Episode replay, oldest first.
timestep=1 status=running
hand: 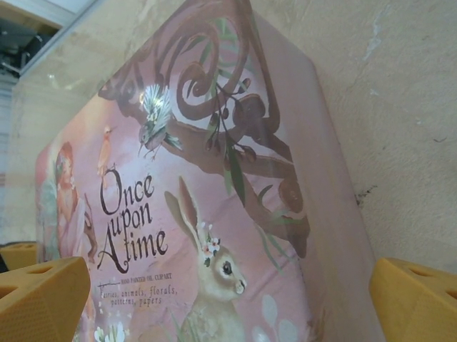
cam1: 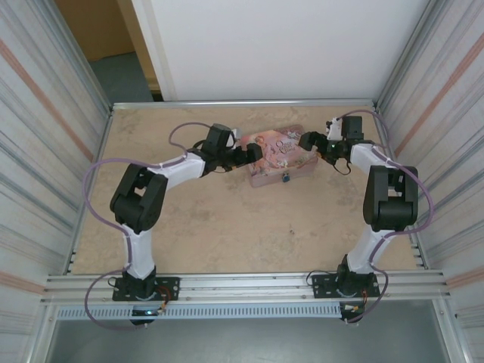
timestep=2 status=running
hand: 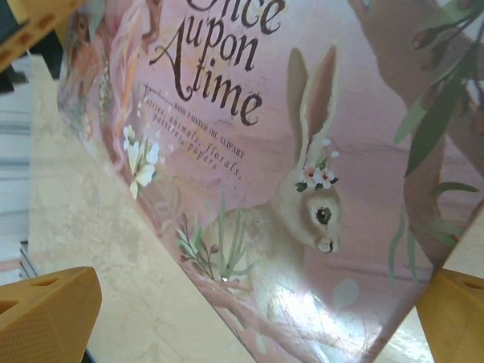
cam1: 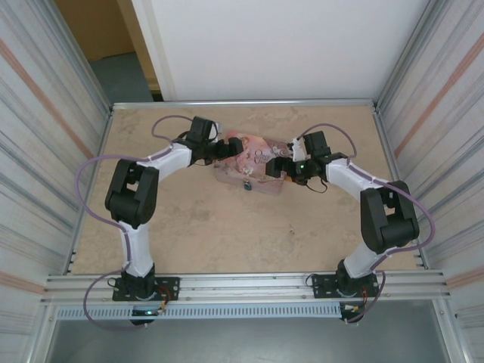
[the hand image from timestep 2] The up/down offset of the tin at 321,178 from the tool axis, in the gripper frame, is 2.8 centimeters up.
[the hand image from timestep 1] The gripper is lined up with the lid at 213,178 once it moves 0.6 centimeters left and 2.1 centimeters up.
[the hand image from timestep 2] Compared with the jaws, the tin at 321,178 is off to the right.
